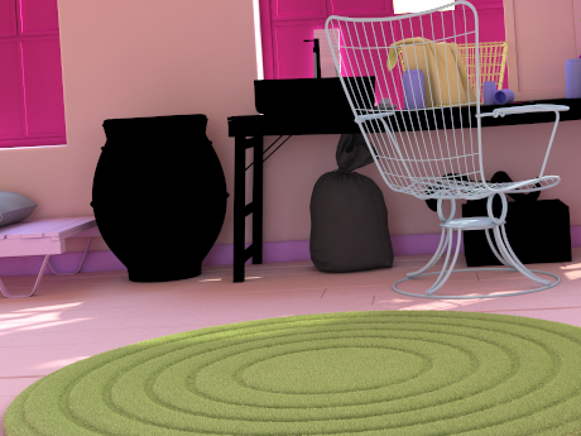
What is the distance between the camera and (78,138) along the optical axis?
631cm

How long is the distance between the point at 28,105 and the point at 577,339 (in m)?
3.97

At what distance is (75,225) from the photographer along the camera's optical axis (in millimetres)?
5839

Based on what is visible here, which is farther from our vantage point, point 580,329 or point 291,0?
point 291,0

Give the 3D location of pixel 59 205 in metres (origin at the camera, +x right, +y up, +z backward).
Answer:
(-1.28, 0.08, -6.36)

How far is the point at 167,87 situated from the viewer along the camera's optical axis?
6223mm

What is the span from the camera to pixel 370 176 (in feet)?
20.1

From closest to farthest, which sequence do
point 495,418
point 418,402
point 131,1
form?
point 495,418 → point 418,402 → point 131,1

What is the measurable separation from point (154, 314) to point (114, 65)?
1.89 m

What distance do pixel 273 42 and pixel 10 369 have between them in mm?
2929

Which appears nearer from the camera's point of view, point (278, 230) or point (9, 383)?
point (9, 383)

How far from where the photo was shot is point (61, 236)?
18.3 feet

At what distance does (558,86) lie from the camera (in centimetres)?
584

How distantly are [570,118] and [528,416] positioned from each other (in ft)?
9.15

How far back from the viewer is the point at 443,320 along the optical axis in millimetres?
4016

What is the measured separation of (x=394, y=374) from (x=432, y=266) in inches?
78.6

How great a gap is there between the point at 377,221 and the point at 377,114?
0.74m

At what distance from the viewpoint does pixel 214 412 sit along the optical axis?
3.03 meters

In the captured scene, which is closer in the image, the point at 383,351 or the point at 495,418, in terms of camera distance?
the point at 495,418

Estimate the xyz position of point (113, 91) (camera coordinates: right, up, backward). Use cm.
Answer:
(-98, 70, -626)

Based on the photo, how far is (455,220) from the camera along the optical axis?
199 inches

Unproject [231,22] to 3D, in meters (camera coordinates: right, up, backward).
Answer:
(-0.32, 1.08, -6.14)

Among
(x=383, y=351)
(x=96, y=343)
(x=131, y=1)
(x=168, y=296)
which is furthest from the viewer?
(x=131, y=1)
